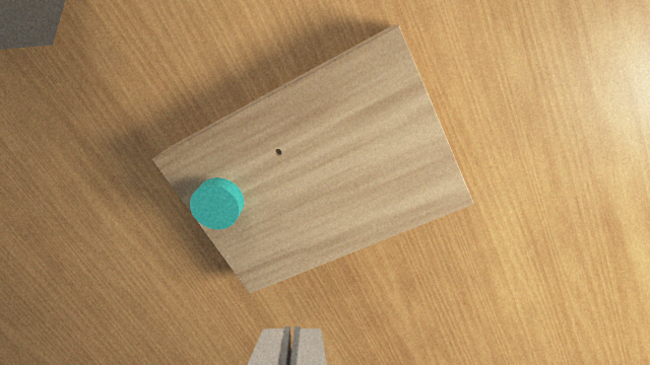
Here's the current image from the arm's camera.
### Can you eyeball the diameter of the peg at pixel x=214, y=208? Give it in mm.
28

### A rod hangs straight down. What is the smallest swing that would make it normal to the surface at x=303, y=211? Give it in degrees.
0

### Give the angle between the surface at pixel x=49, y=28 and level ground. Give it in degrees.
90

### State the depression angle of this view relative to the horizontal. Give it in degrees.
66

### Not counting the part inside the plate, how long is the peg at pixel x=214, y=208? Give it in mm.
11

